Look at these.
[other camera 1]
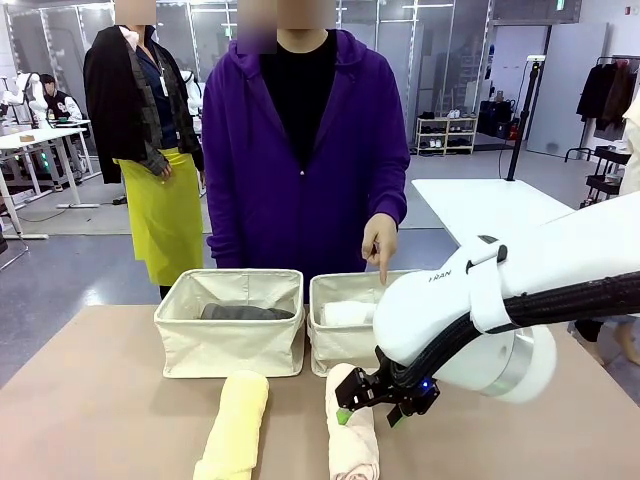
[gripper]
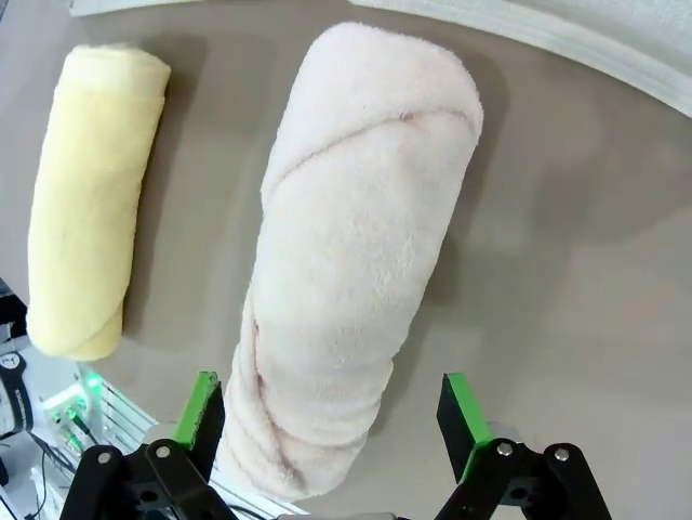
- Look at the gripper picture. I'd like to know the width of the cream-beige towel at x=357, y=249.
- The cream-beige towel at x=357, y=249 is approximately 0.068 m in width.
